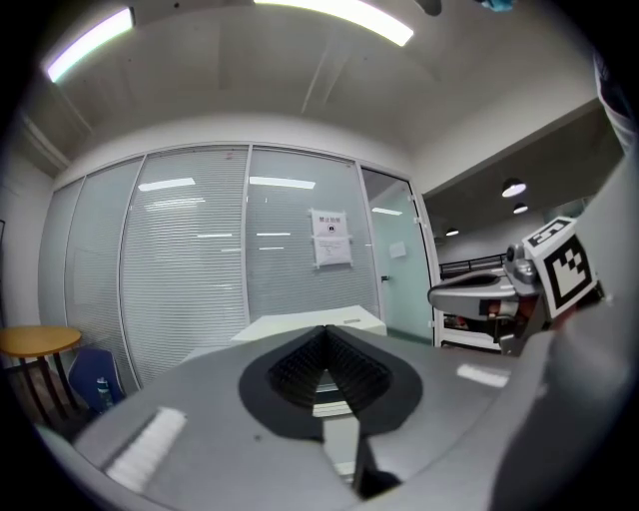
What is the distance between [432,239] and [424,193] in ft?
2.206

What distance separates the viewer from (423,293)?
161.9cm

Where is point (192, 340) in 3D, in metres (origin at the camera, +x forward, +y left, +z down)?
(0.732, 0.860, 0.592)

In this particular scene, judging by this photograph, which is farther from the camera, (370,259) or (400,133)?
(400,133)

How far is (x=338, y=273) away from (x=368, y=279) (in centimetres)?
29.1

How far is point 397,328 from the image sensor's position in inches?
77.37

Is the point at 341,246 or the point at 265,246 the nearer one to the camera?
the point at 265,246

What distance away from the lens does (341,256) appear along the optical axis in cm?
119.5

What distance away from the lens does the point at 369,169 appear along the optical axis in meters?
1.539

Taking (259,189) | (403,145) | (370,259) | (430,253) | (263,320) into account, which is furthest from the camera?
(403,145)

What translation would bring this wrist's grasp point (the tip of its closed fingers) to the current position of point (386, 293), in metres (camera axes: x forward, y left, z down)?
(2.113, -1.042, 0.604)

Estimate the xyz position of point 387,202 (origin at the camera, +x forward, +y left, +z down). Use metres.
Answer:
(1.845, -0.894, -0.676)

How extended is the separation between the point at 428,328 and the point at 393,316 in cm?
59.8

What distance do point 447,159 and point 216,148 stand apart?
261.9cm

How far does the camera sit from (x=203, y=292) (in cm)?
82.6

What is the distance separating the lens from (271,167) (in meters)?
1.150

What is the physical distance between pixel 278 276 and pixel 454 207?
225.86 inches

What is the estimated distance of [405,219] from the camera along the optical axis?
1.847 metres

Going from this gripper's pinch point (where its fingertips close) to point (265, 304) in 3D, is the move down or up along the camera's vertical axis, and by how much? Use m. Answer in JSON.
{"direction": "down", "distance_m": 0.304}

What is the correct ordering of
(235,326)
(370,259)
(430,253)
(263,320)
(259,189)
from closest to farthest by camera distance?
(263,320) → (235,326) → (259,189) → (370,259) → (430,253)

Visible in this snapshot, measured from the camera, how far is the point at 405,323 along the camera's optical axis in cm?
184.4

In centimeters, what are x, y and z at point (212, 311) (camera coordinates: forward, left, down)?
(82.4, 71.5, 39.2)

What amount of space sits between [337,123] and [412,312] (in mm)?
2659

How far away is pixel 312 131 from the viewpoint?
1.366 meters

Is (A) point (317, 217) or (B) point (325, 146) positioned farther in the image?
(B) point (325, 146)

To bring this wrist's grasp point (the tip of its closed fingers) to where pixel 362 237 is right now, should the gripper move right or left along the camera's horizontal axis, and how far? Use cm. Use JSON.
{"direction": "right", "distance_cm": 36.8}

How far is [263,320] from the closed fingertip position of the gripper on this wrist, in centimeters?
48.1
